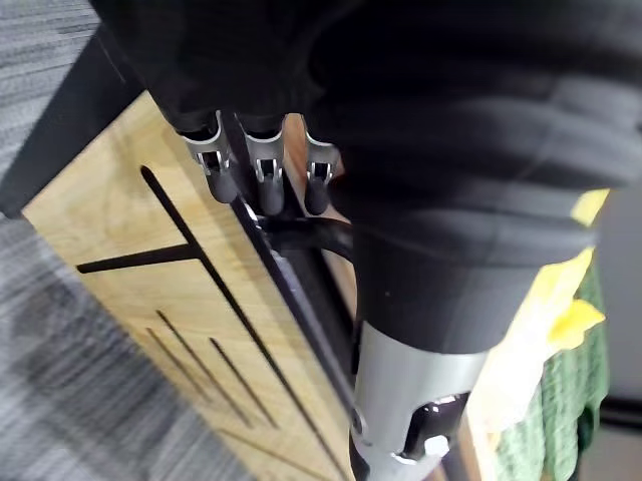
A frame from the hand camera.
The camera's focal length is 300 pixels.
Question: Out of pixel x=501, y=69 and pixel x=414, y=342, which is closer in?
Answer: pixel x=501, y=69

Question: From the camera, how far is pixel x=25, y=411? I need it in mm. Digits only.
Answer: 525

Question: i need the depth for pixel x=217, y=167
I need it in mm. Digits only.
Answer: 158

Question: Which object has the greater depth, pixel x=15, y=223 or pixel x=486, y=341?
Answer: pixel x=15, y=223

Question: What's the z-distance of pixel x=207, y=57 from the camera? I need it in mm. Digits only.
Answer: 66

